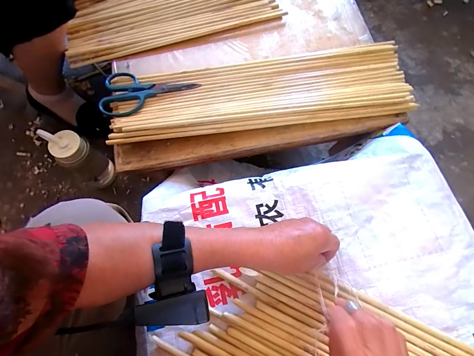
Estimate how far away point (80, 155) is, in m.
0.64
